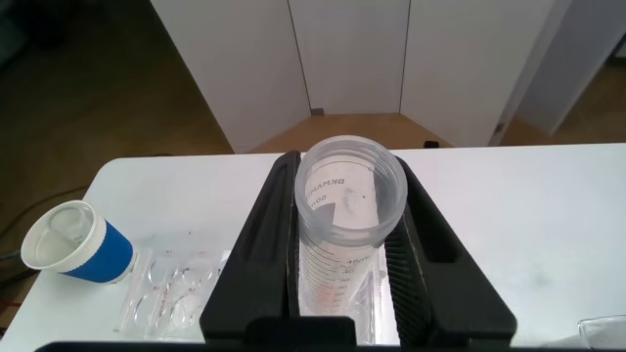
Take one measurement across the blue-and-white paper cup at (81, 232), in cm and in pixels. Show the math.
Real size ≈ 7.8 cm
Edges: (73, 276), (88, 203)
Size in pixels = √((88 − 73)² + (276 − 203)²) = 75 px
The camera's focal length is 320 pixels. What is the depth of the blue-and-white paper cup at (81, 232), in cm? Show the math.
Depth = focal length × real size ÷ size in pixels = 320 × 7.8 ÷ 75 = 33.3 cm
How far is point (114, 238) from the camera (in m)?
0.369
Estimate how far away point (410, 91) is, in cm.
126.8
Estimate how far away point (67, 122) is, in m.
1.888
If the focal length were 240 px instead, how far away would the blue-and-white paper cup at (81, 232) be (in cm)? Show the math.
Depth = focal length × real size ÷ size in pixels = 240 × 7.8 ÷ 75 = 25.0 cm
